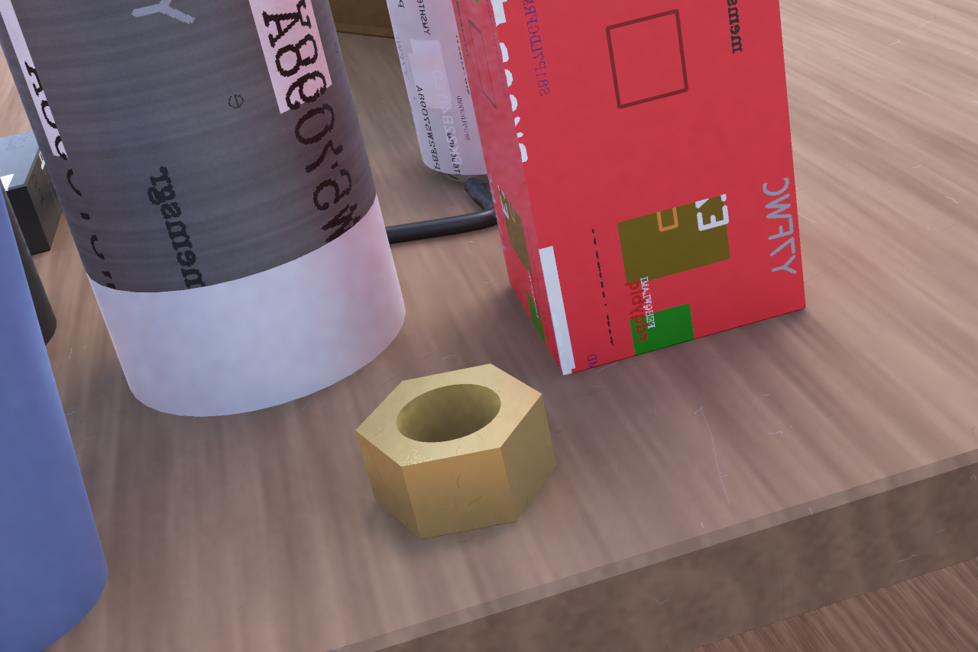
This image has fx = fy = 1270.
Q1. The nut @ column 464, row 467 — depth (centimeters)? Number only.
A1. 28.0

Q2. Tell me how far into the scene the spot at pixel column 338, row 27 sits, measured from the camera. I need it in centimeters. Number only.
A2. 73.7

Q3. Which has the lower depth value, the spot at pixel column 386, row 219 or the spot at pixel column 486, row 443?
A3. spot at pixel column 486, row 443

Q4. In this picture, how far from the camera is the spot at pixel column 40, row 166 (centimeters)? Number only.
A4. 52.6

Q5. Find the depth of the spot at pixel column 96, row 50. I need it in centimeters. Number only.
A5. 31.0

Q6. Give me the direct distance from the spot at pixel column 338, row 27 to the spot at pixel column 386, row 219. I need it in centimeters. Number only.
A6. 30.6

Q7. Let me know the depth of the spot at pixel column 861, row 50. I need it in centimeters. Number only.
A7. 53.3

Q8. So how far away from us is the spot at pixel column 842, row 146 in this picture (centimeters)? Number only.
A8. 44.5

